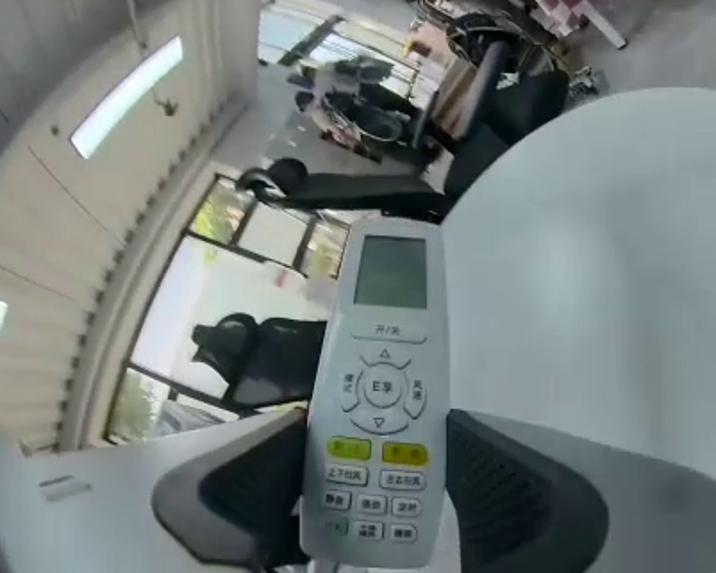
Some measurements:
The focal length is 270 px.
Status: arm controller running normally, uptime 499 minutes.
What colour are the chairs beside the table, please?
Black.
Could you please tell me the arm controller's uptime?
499 minutes.
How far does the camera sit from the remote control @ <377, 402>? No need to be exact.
Somewhere near 0.1 m.
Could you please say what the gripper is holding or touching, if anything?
The gripper is holding a white remote control.
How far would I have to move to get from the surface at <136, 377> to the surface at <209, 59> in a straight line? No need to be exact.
It comes to 3.7 m.
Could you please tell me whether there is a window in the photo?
Yes, there is.
